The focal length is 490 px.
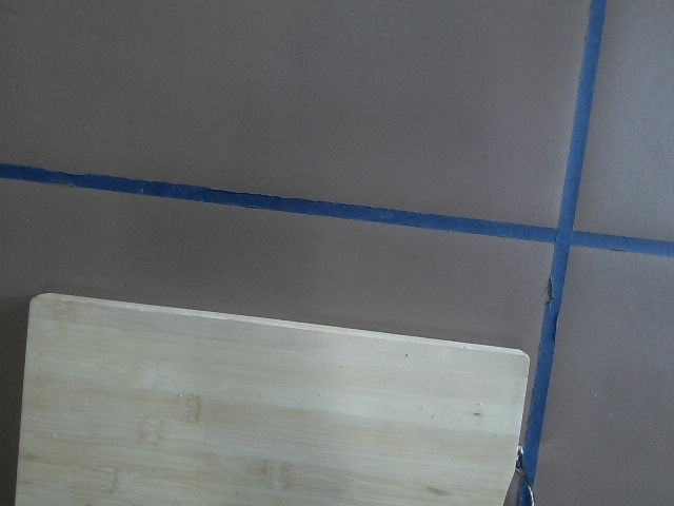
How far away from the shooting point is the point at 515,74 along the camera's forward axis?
32.9 centimetres

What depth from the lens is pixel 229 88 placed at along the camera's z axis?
332mm

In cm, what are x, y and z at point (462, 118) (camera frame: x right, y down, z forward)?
(8.5, -9.0, 33.1)

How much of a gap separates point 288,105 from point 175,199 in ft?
0.331

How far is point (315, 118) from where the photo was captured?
0.333 metres

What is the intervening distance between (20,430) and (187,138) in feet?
0.748

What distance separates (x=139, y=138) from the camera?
334mm

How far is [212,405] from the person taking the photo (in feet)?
1.075

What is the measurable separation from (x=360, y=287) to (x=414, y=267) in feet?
0.130

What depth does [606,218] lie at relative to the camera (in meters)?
0.333

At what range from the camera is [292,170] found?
0.334 meters

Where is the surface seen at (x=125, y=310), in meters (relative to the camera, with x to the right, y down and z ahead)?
(-0.143, 0.040, 0.327)

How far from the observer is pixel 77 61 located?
1.090 feet

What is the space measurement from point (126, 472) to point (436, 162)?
0.976 feet

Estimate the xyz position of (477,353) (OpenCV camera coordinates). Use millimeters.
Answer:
(93, 68, 326)

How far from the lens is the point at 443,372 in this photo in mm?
327

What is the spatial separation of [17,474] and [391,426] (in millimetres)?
256

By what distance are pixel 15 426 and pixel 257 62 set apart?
306 millimetres
